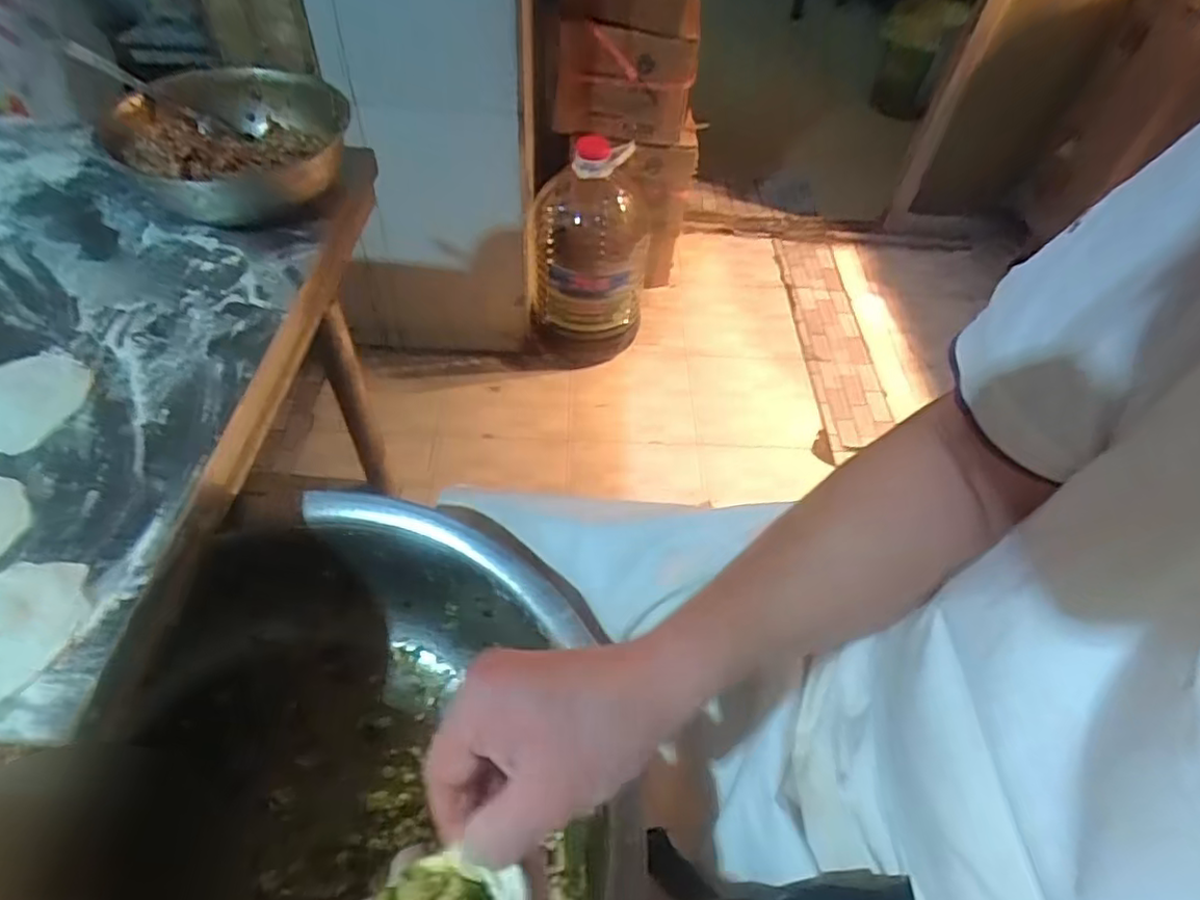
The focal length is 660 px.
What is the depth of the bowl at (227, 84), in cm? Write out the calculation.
Opposite edges: (97, 122), (340, 163)
Physical size ≈ 25.7 cm
Size in pixels = √((340 − 97)² + (163 − 122)²) = 246 px
Depth = focal length × physical size / size in pixels = 660 × 25.7 / 246 = 69.0 cm
